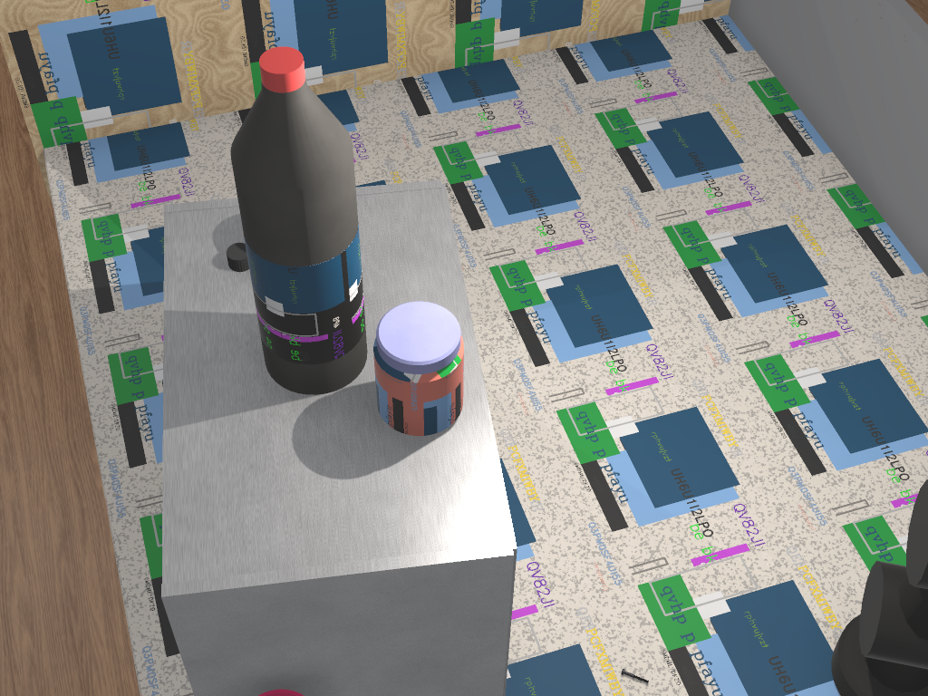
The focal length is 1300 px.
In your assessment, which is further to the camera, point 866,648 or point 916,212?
point 916,212

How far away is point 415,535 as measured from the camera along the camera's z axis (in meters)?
1.001

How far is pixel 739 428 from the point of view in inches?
54.94

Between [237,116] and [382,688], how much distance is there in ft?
2.860

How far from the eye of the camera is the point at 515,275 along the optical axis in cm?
153.7

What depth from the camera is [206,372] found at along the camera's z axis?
1.103 m

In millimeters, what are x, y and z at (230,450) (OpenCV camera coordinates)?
(-189, 83, 1050)

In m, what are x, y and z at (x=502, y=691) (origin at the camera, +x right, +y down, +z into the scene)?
(0.035, 0.310, 1.171)

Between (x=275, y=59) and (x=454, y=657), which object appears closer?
(x=275, y=59)

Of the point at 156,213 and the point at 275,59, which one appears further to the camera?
the point at 156,213

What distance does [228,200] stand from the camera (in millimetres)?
1238

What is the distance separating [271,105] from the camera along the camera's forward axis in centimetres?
89.0

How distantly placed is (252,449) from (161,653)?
0.286 m

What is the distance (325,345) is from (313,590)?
7.65 inches

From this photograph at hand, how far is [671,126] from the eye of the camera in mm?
1715

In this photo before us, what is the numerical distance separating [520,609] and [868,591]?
32.2 cm

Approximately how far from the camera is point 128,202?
1.610 m
